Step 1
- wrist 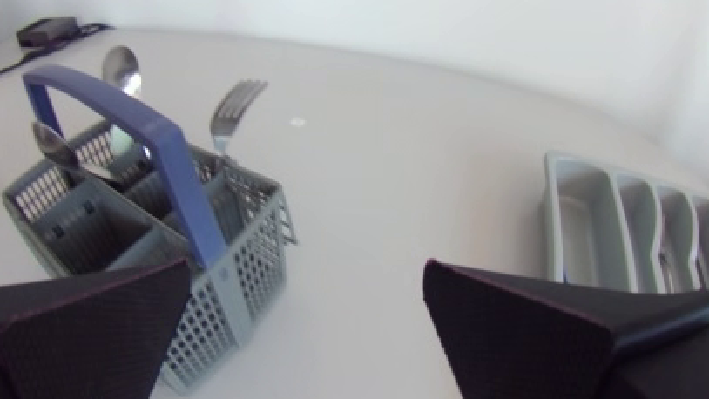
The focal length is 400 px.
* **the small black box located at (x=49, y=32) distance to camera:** 801 millimeters
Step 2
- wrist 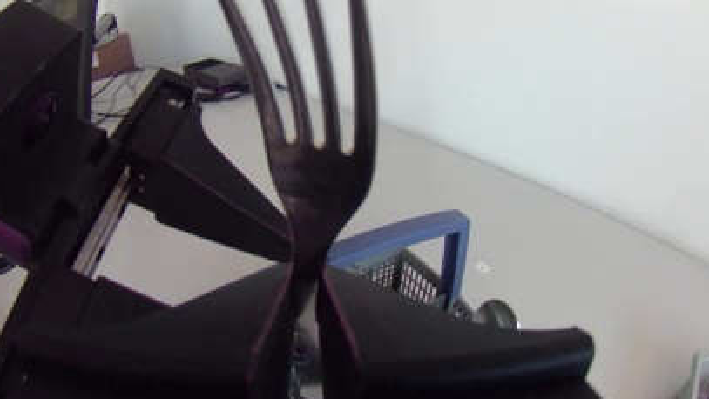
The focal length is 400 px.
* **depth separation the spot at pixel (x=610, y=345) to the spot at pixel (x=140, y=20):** 604 millimeters
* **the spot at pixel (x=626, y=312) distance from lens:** 407 millimeters
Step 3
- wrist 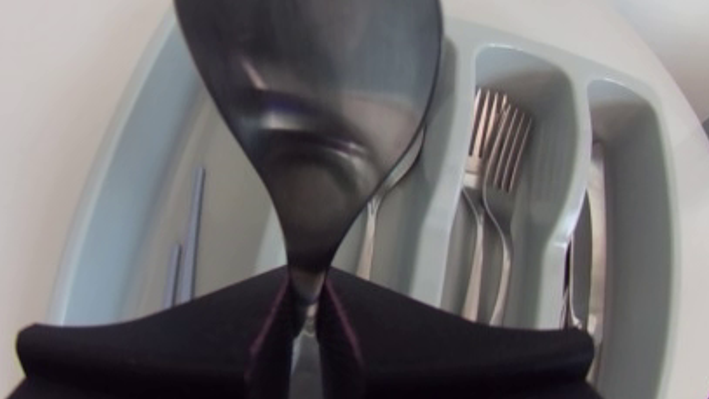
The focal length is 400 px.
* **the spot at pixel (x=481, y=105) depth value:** 208 millimeters
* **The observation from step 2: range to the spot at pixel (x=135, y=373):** 36 millimeters
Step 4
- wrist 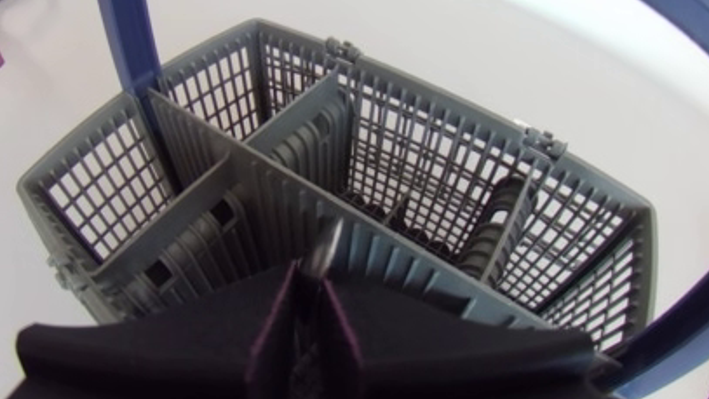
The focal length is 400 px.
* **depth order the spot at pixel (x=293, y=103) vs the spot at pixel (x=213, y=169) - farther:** the spot at pixel (x=293, y=103)
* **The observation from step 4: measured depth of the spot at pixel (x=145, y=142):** 171 millimeters
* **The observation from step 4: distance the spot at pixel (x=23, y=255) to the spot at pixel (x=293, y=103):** 242 millimeters
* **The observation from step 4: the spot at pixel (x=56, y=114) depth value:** 309 millimeters
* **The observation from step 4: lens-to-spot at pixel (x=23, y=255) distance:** 218 millimeters
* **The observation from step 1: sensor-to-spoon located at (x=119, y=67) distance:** 283 millimeters
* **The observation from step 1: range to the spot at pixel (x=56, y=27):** 822 millimeters
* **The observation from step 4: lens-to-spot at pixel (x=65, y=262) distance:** 106 millimeters
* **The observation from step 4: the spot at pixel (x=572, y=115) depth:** 350 millimeters
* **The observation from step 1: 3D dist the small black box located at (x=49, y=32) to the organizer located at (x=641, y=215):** 1363 millimeters
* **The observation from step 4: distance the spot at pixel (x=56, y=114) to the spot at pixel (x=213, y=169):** 308 millimeters
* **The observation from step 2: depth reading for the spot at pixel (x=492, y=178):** 757 millimeters
